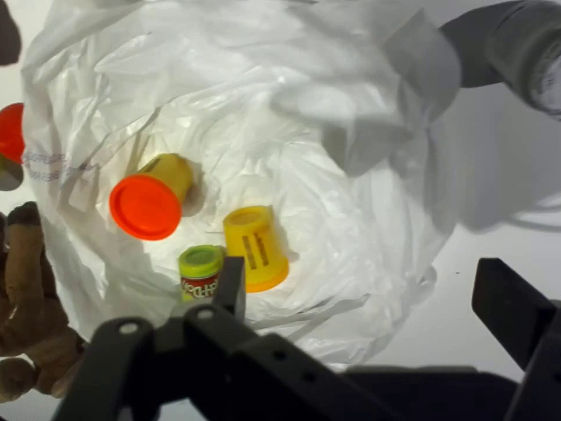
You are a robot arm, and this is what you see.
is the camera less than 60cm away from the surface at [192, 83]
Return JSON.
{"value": true}

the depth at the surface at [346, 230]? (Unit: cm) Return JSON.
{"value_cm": 34.4}

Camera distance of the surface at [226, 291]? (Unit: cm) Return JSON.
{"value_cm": 13.0}

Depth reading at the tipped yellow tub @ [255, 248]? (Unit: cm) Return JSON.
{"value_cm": 32.8}

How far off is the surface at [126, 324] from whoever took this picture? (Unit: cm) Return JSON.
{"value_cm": 10.7}

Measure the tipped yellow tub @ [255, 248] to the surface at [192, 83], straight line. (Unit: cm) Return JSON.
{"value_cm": 12.8}

